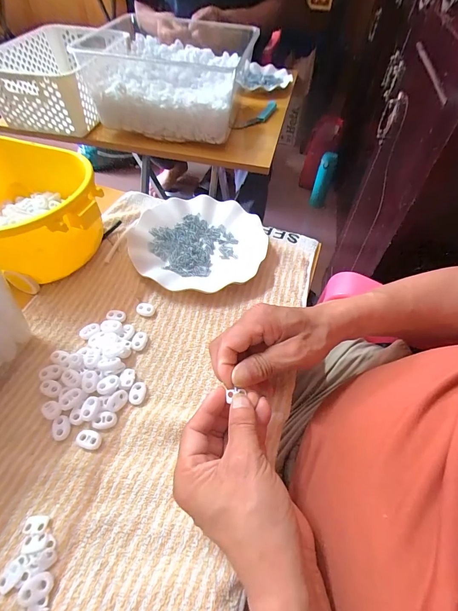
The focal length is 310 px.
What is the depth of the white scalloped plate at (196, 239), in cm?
42.9
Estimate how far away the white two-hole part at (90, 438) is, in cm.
28.1
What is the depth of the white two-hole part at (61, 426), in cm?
28.5
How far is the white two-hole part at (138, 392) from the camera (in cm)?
30.8
